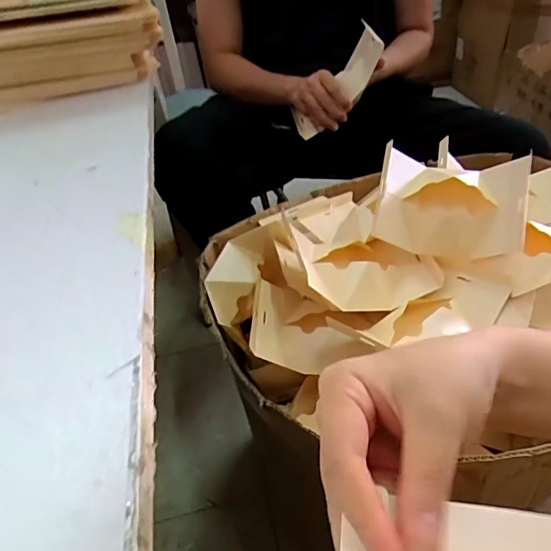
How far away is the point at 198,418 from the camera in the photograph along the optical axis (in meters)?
1.159

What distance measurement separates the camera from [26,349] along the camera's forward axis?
359 millimetres

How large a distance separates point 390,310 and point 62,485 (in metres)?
0.436

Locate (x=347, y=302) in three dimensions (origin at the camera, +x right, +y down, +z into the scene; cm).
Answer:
(9.4, 3.6, 59.3)

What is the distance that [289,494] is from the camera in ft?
3.233

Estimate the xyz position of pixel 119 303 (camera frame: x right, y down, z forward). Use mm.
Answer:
(-115, 23, 382)

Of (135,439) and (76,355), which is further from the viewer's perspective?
(76,355)

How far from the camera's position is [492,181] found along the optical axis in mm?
591

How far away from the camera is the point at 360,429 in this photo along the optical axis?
185 mm

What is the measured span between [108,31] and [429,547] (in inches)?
29.46

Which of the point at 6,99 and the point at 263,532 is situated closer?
the point at 6,99

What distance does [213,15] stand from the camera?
1.167m

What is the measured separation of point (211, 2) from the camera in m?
1.152

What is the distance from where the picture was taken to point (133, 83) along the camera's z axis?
77.7cm

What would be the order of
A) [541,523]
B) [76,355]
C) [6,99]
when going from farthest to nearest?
[6,99] → [76,355] → [541,523]

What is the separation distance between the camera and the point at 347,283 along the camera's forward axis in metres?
0.600

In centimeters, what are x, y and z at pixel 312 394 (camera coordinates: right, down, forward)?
(5.4, 16.5, 64.7)

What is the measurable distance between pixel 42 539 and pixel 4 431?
8.2 cm

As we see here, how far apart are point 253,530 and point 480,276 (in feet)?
2.240

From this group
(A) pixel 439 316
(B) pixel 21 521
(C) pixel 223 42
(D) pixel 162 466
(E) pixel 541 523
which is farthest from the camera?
(C) pixel 223 42

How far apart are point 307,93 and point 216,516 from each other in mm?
854

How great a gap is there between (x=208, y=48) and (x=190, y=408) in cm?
88.9

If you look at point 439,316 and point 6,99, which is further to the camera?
point 6,99
